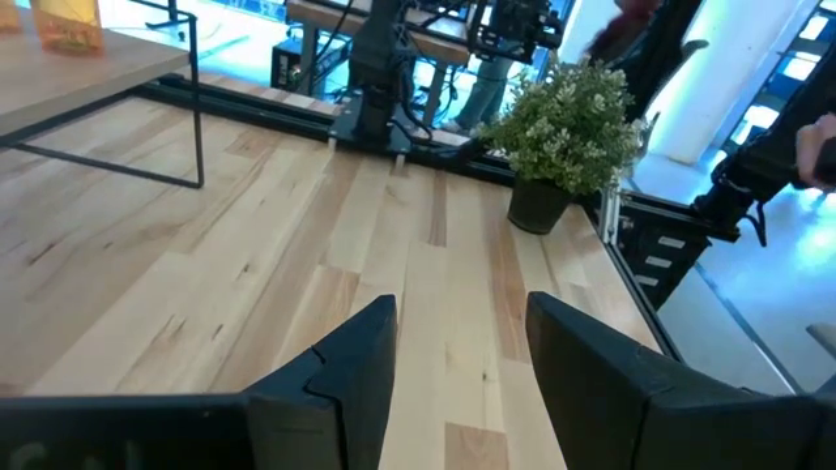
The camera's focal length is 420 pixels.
[INFO] fingers to the bottle @ (68, 21) forward along the gripper's axis: 0.249m
[INFO] L/R offset from the jaws to the bottle @ (68, 21): left: 0.273m
[INFO] Tool tip up/down in camera frame to the bottle @ (68, 21): up
